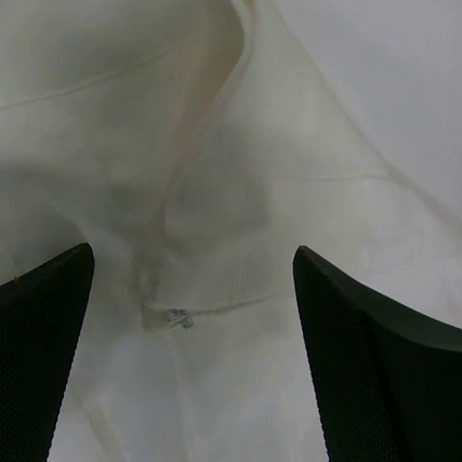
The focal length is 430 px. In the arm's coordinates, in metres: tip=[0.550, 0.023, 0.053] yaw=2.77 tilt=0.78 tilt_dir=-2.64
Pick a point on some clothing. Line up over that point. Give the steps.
Clothing: pixel (124, 127)
Where the gripper would land: (147, 222)
Offset right in the image ≈ -0.007 m
Offset up in the image ≈ 0.041 m
Image right, in the arm's axes = (cos(yaw), sin(yaw)) = (cos(2.77), sin(2.77)) = (-0.932, 0.363)
Image up, in the arm's axes = (-sin(yaw), cos(yaw)) = (-0.363, -0.932)
Move = offset right × image right + offset up × image up = -0.007 × (-0.932, 0.363) + 0.041 × (-0.363, -0.932) = (-0.008, -0.041) m
Goal = tip + move = (0.550, 0.023) + (-0.008, -0.041) = (0.542, -0.018) m
Distance to move = √((-0.008)² + (-0.041)²) = 0.042 m
Lined up before moving (within 0.02 m)? 0.042 ≥ 0.02, so no
